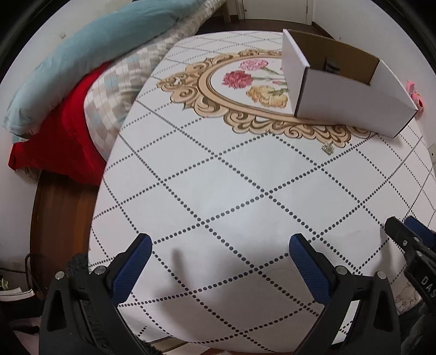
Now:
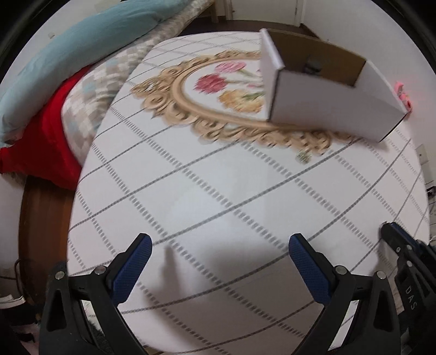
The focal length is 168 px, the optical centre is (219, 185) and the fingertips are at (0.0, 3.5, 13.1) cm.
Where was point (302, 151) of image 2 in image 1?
[325, 144]
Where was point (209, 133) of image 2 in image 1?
[240, 125]
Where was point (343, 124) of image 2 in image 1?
[360, 120]
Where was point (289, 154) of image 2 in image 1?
[314, 146]
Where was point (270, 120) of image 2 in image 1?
[295, 114]
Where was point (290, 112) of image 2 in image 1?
[314, 107]
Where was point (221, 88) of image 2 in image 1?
[247, 84]
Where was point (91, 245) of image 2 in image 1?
[117, 233]
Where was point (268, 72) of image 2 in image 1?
[294, 70]
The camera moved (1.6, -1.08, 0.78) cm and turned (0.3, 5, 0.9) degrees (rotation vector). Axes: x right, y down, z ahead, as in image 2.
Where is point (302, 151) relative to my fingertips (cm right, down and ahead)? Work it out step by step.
In image 1: (325, 144)
Lens distortion: too large to triangulate
Depth by eye: about 15.0 cm
Right of the camera: about 8.3 cm
Down from the camera: about -3.4 cm
Offset = (right, down, depth) - fingertips = (8.3, -3.4, 15.0) - (0.0, 3.5, 13.1) = (8.3, -6.9, 1.9) cm
Would the fingertips close on that exact spot? no
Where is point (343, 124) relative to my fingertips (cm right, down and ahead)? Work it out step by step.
In image 1: (360, 120)
Lens distortion: too large to triangulate
Depth by eye: about 14.0 cm
Right of the camera: about 13.8 cm
Down from the camera: about -6.8 cm
Offset = (right, down, depth) - fingertips = (13.8, -6.8, 14.0) - (0.0, 3.5, 13.1) = (13.8, -10.3, 0.9) cm
Would the fingertips close on that exact spot? no
